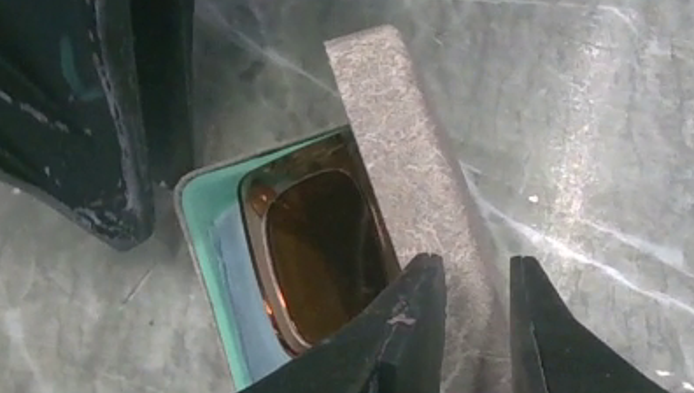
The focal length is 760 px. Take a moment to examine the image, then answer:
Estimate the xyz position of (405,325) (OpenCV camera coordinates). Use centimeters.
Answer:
(0.8, 1.8, 10.5)

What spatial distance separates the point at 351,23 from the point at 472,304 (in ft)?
0.439

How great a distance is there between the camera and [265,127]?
0.257 m

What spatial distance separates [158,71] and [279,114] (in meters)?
0.044

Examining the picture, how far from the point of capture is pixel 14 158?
211mm

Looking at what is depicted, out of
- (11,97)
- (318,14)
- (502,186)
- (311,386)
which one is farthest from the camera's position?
(318,14)

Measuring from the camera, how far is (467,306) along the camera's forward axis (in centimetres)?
15.3

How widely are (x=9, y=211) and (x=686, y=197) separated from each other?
8.53 inches

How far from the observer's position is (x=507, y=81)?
0.245 meters

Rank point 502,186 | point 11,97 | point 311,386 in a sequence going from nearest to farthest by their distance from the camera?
point 311,386 → point 11,97 → point 502,186

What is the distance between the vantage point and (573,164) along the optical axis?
0.237 metres

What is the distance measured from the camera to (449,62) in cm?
24.9

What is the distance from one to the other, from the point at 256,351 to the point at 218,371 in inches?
0.93

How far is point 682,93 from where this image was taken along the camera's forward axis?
234 mm

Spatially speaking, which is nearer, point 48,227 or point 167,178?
point 167,178

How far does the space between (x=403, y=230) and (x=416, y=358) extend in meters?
0.059

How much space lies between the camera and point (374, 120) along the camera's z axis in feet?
0.537

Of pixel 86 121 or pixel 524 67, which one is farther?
pixel 524 67

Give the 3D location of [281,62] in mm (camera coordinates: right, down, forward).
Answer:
(-21, -44, 260)

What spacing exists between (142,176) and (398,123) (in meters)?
0.080

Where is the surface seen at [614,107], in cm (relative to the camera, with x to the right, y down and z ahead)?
(8.7, -2.9, 23.7)

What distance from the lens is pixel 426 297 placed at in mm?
120
